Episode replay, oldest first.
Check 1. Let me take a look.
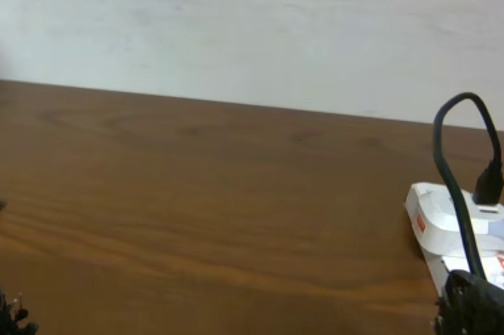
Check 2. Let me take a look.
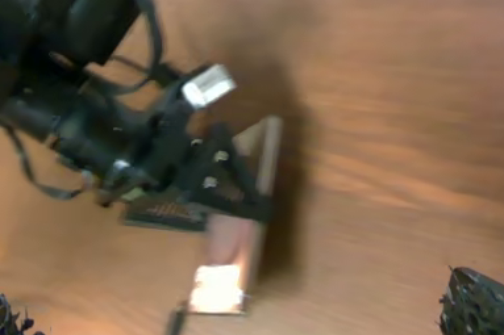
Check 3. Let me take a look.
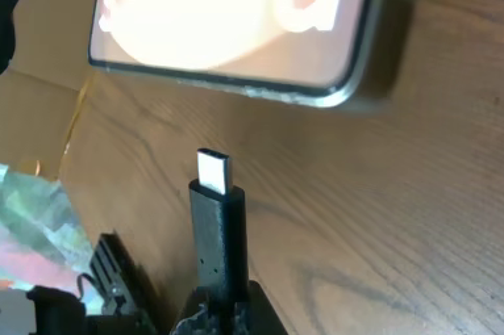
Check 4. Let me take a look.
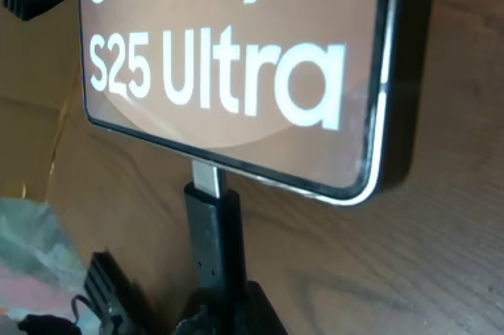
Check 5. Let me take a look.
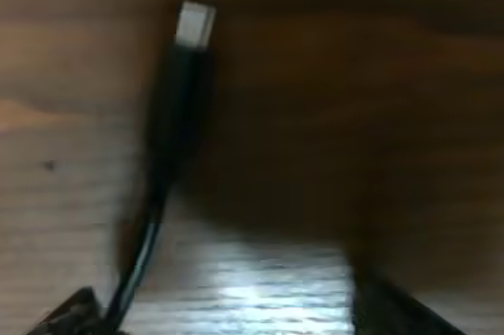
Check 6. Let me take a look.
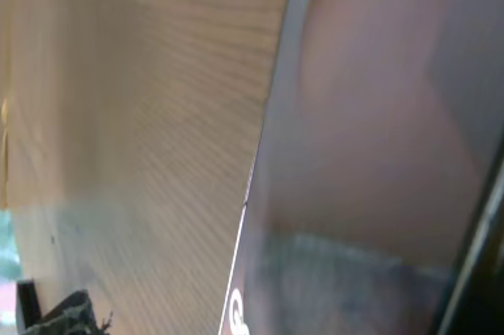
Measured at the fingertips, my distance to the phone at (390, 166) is 5.0 centimetres.
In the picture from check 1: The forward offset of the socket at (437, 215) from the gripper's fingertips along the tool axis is 20.4 centimetres.
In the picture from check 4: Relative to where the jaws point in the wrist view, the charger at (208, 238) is 2.1 centimetres up.
